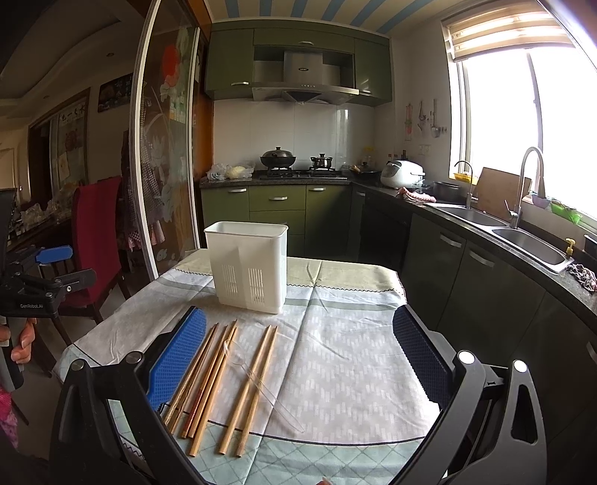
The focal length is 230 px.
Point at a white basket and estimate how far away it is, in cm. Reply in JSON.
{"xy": [247, 253], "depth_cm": 37.6}
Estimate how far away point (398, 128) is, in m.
1.816
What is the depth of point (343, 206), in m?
1.945
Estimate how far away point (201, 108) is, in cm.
163.5
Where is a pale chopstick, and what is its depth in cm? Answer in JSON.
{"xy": [235, 416], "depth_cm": 21.7}
